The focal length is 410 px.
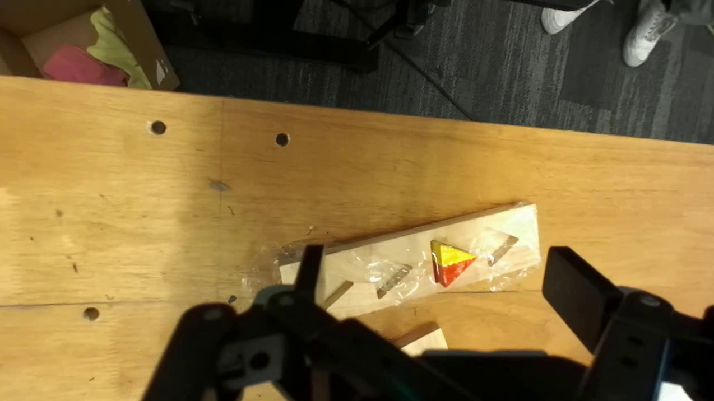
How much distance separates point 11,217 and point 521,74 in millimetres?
1341

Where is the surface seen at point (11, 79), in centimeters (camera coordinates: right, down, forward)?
(-20.4, -7.1, 24.5)

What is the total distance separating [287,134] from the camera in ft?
0.958

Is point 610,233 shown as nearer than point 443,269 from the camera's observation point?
No

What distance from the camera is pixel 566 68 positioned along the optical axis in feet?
4.408

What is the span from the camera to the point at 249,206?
292 mm

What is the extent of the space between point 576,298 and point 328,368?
9.1 cm

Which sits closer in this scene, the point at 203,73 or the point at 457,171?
the point at 457,171

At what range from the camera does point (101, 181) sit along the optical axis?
0.265 meters

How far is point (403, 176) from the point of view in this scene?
0.320 meters

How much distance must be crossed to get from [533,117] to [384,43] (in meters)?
0.550

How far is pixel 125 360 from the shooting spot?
28.5 centimetres

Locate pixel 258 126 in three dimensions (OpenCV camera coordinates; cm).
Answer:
(-6.8, -5.2, 28.6)

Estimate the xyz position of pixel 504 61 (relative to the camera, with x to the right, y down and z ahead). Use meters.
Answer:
(0.456, -0.431, 1.278)

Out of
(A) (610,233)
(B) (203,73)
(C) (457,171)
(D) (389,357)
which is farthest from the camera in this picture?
(B) (203,73)

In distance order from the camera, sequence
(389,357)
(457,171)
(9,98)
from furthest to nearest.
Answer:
(457,171), (9,98), (389,357)

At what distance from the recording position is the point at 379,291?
31.2 cm

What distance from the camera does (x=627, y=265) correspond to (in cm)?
39.4

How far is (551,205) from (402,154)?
0.149 meters

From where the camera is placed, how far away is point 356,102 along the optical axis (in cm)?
116.2

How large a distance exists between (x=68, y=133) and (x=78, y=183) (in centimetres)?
3.2

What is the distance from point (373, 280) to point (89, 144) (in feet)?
0.692

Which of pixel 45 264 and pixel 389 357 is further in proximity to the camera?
pixel 45 264
